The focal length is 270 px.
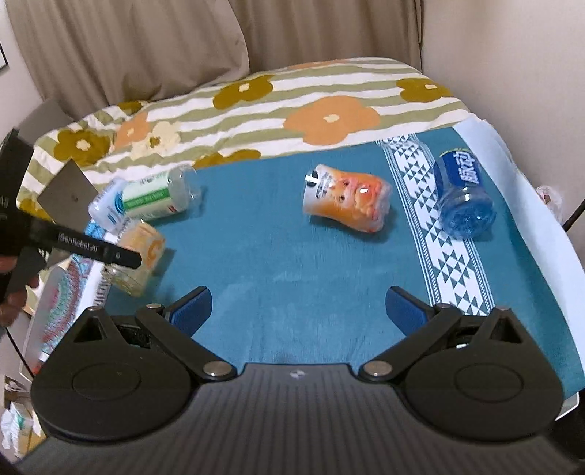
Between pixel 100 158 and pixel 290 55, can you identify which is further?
pixel 290 55

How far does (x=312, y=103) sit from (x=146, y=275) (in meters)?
0.78

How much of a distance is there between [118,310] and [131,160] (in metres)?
0.81

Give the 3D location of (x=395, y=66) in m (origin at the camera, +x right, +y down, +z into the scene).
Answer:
(0.447, -0.725, 1.021)

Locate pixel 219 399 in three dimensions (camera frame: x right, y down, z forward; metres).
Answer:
(-0.016, 0.035, 0.046)

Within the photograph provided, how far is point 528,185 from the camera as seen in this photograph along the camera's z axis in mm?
217

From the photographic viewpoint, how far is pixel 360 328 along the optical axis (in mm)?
231

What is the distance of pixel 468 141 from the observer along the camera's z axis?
0.36 metres

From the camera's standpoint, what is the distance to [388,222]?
0.30 metres

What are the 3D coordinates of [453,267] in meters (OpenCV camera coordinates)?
(0.163, 0.042, 0.247)

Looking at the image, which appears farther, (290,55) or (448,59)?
(290,55)

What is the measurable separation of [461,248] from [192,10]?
138.1 cm

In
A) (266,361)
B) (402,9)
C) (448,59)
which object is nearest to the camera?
(266,361)

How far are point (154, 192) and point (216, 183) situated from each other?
99 mm

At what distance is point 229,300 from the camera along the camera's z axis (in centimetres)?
27.2

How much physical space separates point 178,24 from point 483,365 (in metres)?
1.49

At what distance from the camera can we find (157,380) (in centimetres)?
4.8

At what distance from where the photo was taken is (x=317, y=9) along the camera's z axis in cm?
101.3

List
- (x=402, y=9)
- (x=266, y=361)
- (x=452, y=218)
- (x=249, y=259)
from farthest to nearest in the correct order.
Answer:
1. (x=402, y=9)
2. (x=249, y=259)
3. (x=452, y=218)
4. (x=266, y=361)

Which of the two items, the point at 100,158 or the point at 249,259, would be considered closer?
the point at 249,259

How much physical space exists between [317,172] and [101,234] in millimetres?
376

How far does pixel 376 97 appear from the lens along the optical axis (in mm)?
833

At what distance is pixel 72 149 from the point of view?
35.73 inches
